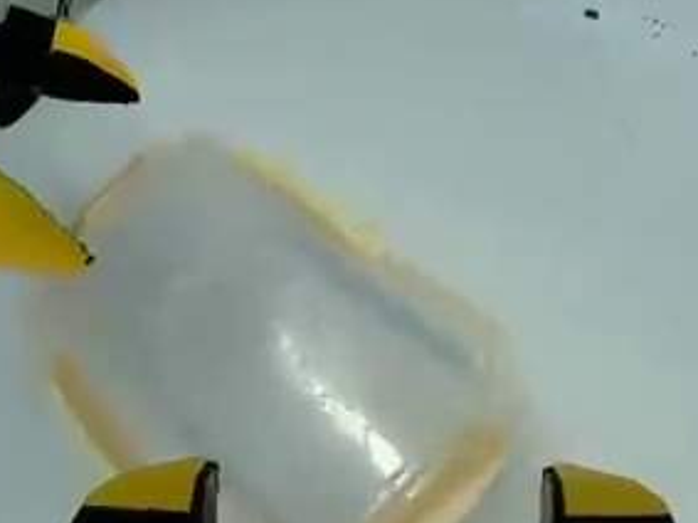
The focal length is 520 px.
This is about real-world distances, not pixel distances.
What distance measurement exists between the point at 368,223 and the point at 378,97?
0.090 meters

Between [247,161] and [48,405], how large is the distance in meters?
0.188

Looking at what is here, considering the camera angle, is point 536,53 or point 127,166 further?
point 127,166

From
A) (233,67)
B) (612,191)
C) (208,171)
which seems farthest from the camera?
(233,67)

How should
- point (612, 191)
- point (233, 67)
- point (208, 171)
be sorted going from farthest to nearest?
point (233, 67), point (208, 171), point (612, 191)

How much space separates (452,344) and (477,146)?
11.0cm

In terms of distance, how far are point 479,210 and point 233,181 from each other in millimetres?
143

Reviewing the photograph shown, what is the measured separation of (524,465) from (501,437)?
14mm

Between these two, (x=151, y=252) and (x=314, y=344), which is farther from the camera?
(x=151, y=252)

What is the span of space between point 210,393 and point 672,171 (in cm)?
25.3

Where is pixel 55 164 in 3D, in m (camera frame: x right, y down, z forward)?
(-0.235, -0.073, 0.361)

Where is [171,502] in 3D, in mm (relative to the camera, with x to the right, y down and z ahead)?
(-35, 48, 90)

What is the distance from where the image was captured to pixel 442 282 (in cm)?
23.1

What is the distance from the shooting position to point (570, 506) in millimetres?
83

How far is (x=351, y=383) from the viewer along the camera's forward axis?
0.718 feet

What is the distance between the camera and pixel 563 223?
0.751 feet

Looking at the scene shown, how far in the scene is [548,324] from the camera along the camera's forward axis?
0.208 meters

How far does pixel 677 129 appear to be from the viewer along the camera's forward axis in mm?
236

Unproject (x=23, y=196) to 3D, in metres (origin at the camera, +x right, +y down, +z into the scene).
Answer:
(-0.101, -0.018, 0.137)

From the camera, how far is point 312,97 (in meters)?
0.314

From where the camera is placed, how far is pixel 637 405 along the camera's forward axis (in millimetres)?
181

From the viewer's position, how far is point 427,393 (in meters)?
0.208

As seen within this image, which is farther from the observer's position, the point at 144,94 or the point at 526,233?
the point at 144,94
